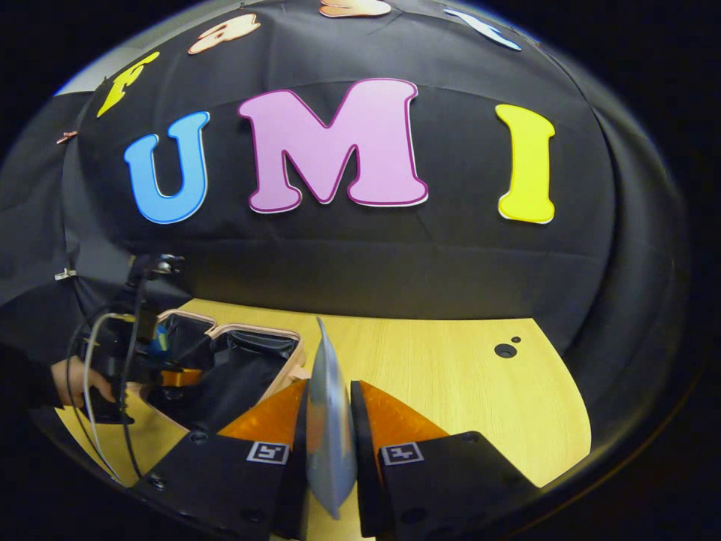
* **depth at the point at (233,441):** 54 millimeters
* **line length the point at (233,441) to the point at (273,98):** 555 millimeters
* **which farther the point at (161,406) vs the point at (408,352):** the point at (408,352)
* **depth at the point at (448,385):** 384 millimeters
* **the point at (412,200) depth from viewpoint:** 437 millimeters
* **the point at (273,98) depth (from camera):** 339 millimeters
* **the point at (257,138) camera range:** 383 millimeters
